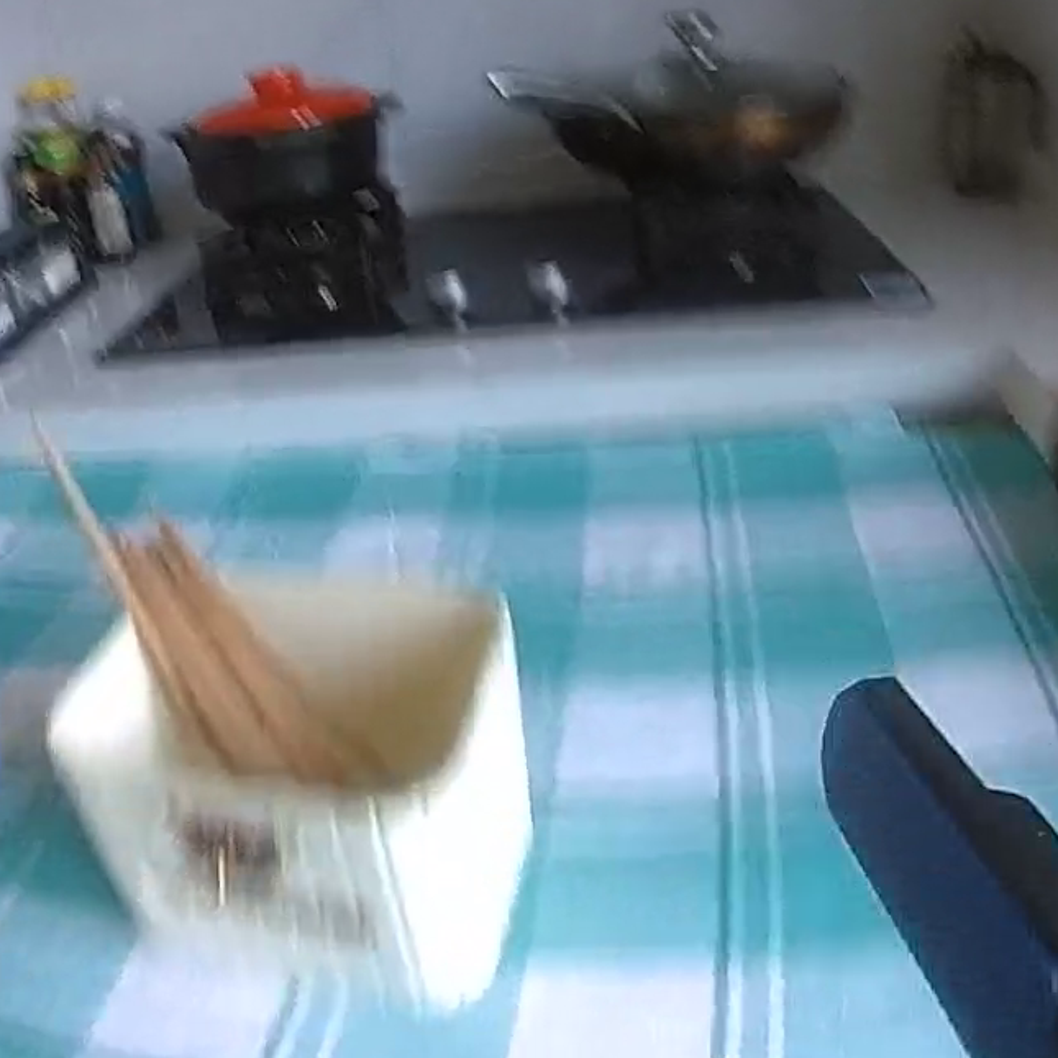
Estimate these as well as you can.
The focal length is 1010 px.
width (the red-lidded pot located at (289,146))	20.1 centimetres.
the red-lidded pot located at (289,146) distance from lens	96.1 centimetres.
the wok located at (699,117) distance to camera	82.9 centimetres.
